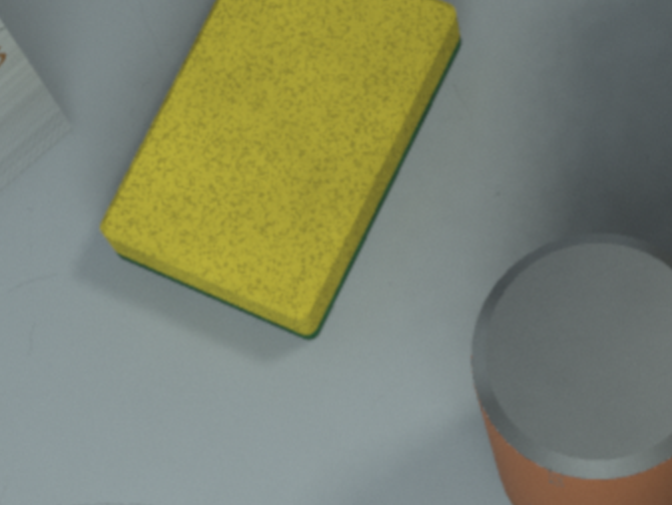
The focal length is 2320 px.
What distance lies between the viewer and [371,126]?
726mm

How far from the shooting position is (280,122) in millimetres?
730

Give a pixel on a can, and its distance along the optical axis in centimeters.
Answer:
(601, 390), 59.5 centimeters

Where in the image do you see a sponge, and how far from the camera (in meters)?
[284,132], 0.729 meters

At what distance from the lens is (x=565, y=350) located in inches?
23.60

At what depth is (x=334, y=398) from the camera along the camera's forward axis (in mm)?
730

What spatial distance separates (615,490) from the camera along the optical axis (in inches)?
23.87

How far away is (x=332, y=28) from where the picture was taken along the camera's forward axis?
2.419 feet
